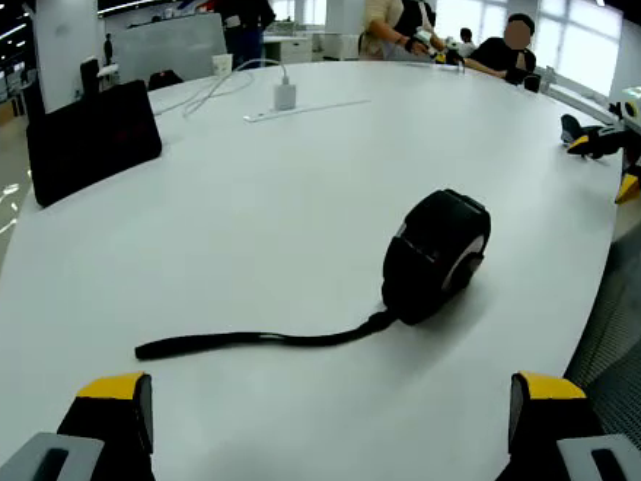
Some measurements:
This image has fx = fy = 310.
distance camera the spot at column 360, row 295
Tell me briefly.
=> That's 241 mm.
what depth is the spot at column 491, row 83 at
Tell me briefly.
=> 1246 mm, roughly.
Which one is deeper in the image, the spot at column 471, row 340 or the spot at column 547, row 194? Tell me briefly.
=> The spot at column 547, row 194 is deeper.
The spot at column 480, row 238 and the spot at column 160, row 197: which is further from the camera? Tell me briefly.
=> The spot at column 160, row 197 is further.
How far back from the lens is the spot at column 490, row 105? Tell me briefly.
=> Its depth is about 808 mm.
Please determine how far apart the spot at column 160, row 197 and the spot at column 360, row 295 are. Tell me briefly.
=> Straight line: 272 mm.
